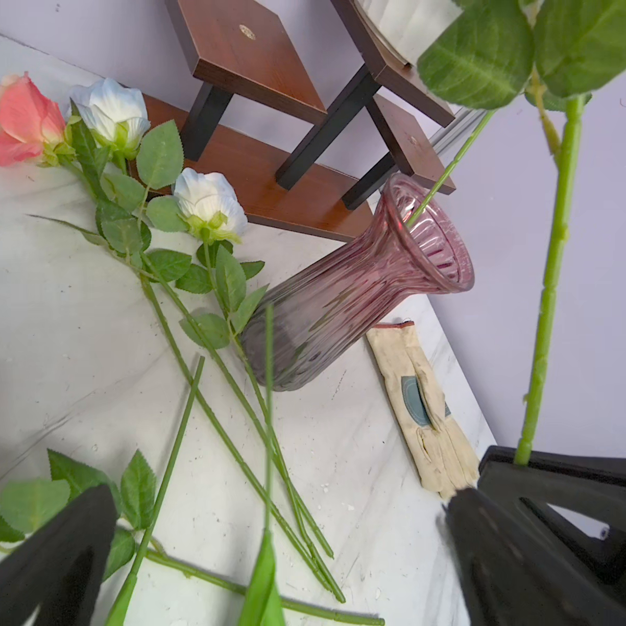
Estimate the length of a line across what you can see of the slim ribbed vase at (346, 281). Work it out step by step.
True size ~ 21.6 cm
Edges: (241, 342), (450, 221)
Size in the image = sqrt((450 - 241)**2 + (342 - 221)**2) = 241 px
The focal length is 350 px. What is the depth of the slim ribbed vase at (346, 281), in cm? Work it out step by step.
Depth = focal length * true size / size in the image = 350 * 21.6 / 241 = 31.4 cm
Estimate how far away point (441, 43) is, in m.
0.093
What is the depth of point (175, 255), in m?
0.361
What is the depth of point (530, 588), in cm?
7.0
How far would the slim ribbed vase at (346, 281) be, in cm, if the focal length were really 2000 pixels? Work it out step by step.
Depth = focal length * true size / size in the image = 2000 * 21.6 / 241 = 179.3 cm
